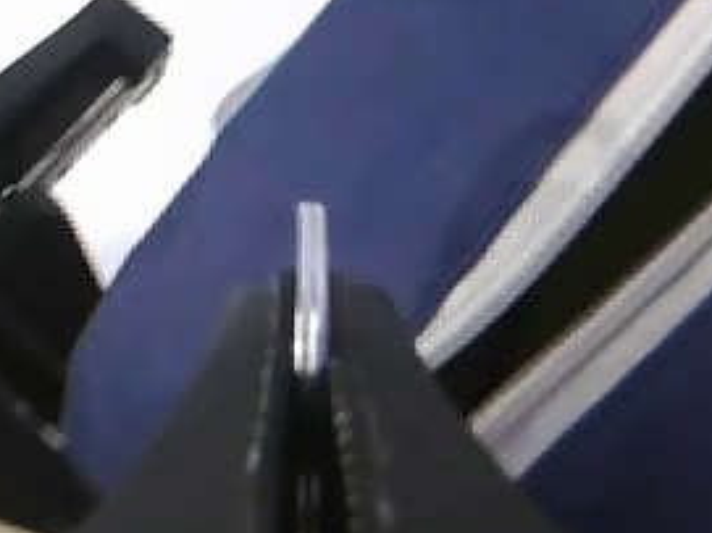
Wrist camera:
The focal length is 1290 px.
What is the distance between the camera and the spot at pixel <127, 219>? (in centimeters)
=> 44.5cm
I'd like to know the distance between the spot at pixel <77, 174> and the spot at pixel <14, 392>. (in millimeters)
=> 247mm
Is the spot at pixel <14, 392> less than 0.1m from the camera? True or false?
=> false
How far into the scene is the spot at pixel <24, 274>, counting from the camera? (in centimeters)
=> 22.4cm
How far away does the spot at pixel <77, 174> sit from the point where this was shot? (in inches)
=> 18.1in
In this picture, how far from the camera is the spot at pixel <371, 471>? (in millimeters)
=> 87mm
